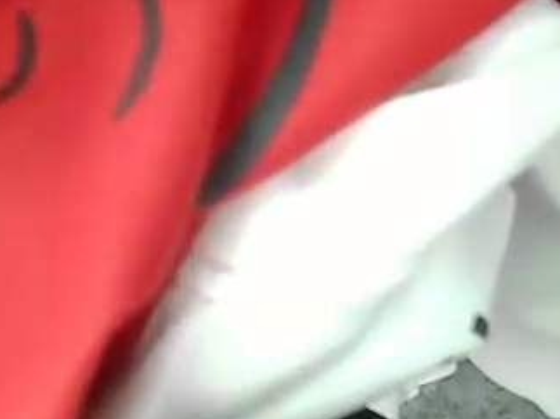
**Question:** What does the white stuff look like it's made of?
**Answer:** It looks like soft, folded fabric.

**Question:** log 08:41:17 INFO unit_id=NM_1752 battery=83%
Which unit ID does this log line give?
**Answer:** The unit ID is NM_1752.

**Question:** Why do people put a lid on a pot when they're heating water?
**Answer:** A lid keeps the heat in, so the water boils faster.

**Question:** dist point (x=26, y=35) to the point @ (x=4, y=153)? Answer in a sentence.
**Answer:** The distance is about 11 mm.

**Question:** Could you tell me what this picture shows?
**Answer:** It's a blurry close-up of red material with dark curved markings next to folded white material, with a bit of speckled grey surface at the bottom right.

